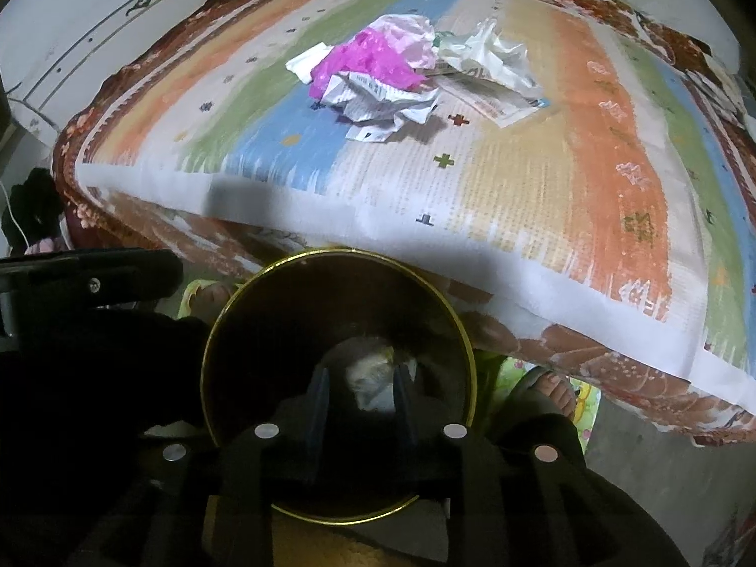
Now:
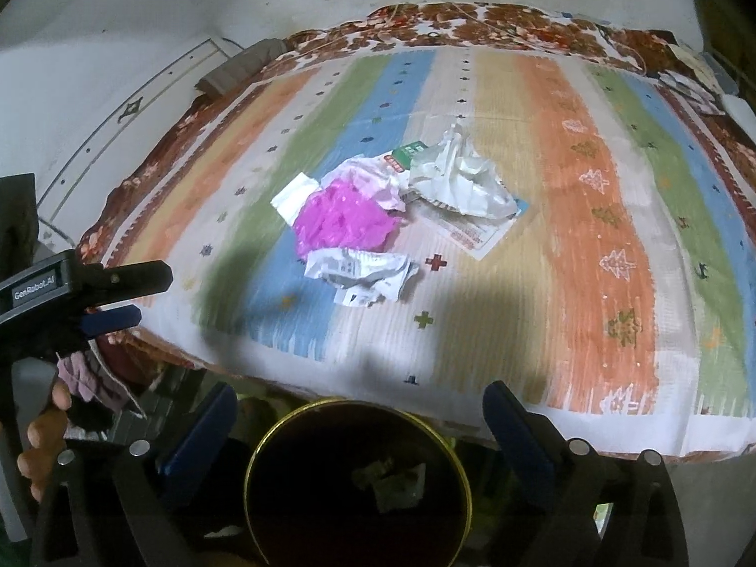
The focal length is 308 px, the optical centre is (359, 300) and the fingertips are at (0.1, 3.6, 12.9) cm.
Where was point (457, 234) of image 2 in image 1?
[481, 103]
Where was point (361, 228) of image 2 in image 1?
[389, 68]
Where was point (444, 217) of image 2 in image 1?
[469, 88]
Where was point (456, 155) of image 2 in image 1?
[492, 32]
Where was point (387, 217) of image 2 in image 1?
[414, 73]
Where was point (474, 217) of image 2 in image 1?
[501, 89]
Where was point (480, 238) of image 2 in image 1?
[503, 111]
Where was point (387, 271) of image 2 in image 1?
[414, 101]
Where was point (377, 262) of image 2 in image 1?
[403, 95]
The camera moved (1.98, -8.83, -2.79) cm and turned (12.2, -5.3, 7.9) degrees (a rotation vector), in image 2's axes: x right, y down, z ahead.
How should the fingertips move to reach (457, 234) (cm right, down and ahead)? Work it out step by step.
In image 1: (481, 103)
Lens distortion: too large to triangulate
Depth ≈ 28.9 cm
Right of the camera ≈ 9.7 cm
Down from the camera ≈ -6.5 cm
Offset = (right, down, depth) - fingertips = (9.7, -6.5, 28.9) - (0.1, 3.6, 12.9) = (9.6, -10.1, 16.0) cm
Between the fingers? no
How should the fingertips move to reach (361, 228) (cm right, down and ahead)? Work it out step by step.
In image 1: (389, 68)
Lens distortion: too large to triangulate
Depth ≈ 26.3 cm
Right of the camera = (x - centre x) * depth / focal length = (361 - 359) * 26.3 / 308 = 0.2 cm
Down from the camera = (y - centre y) * depth / focal length = (228 - 300) * 26.3 / 308 = -6.1 cm
Offset = (right, down, depth) - fingertips = (0.2, -6.1, 26.3) - (0.1, 3.6, 12.9) = (0.1, -9.7, 13.4) cm
Between the fingers? no
